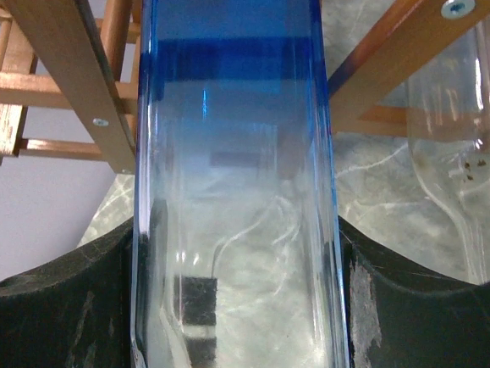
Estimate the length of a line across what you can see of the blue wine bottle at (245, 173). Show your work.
Actual size ≈ 5.8 cm
Edges: (136, 173), (333, 173)
Size in pixels = 333 - 136 = 197 px
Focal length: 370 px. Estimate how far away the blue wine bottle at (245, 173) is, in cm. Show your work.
Distance from the camera = focal length * actual size / size in pixels = 370 * 5.8 / 197 = 10.9 cm
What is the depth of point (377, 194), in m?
0.248
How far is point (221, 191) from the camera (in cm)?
10.6
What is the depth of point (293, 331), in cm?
9.9
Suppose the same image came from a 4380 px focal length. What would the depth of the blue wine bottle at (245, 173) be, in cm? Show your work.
Distance from the camera = focal length * actual size / size in pixels = 4380 * 5.8 / 197 = 129.0 cm
